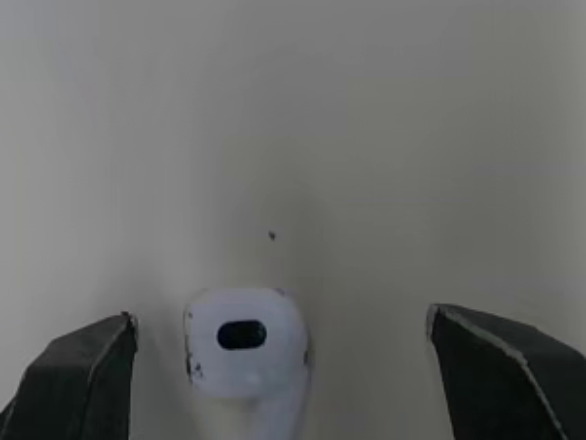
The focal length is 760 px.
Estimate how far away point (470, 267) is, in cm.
11.0
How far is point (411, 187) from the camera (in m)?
0.108
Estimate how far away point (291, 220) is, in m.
0.108
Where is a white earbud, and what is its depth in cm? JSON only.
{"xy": [246, 333], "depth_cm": 10.9}
